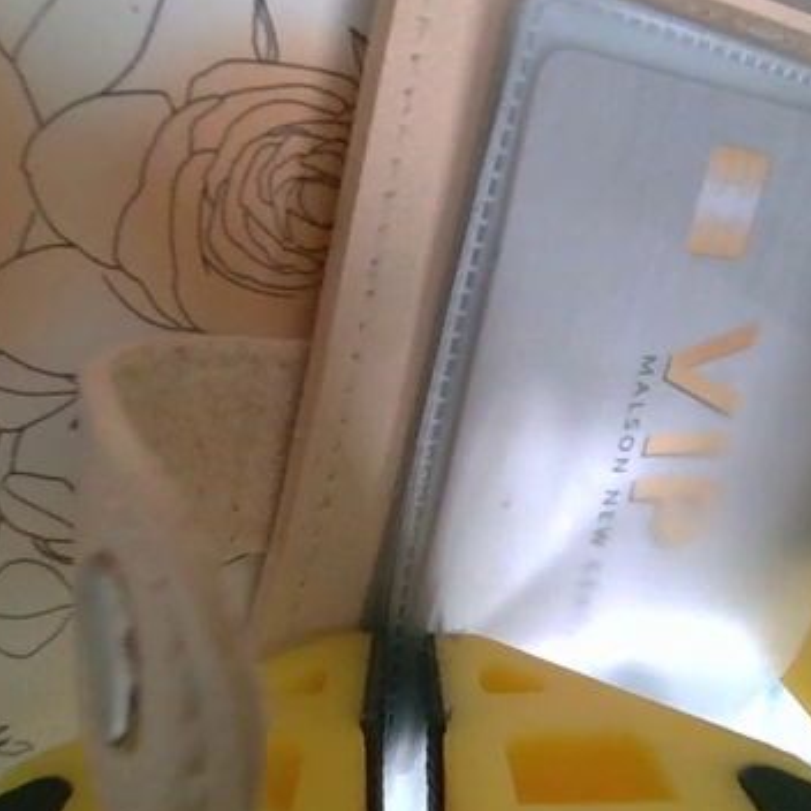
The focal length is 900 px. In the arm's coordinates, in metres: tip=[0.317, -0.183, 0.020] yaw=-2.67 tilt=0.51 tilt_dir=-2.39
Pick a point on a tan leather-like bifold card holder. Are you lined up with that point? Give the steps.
Tan leather-like bifold card holder: pixel (344, 323)
Spot straight below the gripper: (402, 675)
Error right in the image ≈ -0.004 m
Error up in the image ≈ 0.038 m
Image right, in the arm's axes = (cos(yaw), sin(yaw)) = (cos(-2.67), sin(-2.67)) = (-0.891, -0.454)
Image up, in the arm's axes = (-sin(yaw), cos(yaw)) = (0.454, -0.891)
Move = error right · image right + error up · image up = -0.004 · (-0.891, -0.454) + 0.038 · (0.454, -0.891) = (0.021, -0.032) m
Target = tip + move = (0.317, -0.183) + (0.021, -0.032) = (0.338, -0.215) m
Distance to move = √(0.021² + (-0.032)²) = 0.038 m
Lined up (within 0.02 m)? 0.038 ≥ 0.02, so no
